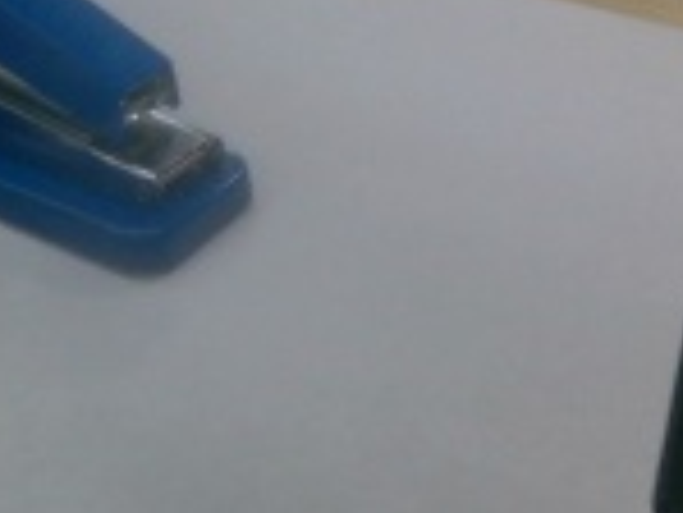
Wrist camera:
What is the distance between the camera and the spot at pixel (194, 249) (centimeters)?
around 23.3 centimetres
What is the distance between the camera and the spot at pixel (479, 231) (centimeters)?
around 25.9 centimetres
What is the distance between the camera and the spot at pixel (529, 322) (centimeters)?
around 23.1 centimetres
What is the distance between the camera and the spot at pixel (48, 52) (centimeters)?
around 22.2 centimetres
What is the distance between the camera and the spot at pixel (387, 281) (centimeters)?
around 23.5 centimetres
What is the distance between the camera and the spot at pixel (103, 272) (centimeters)?
around 22.1 centimetres
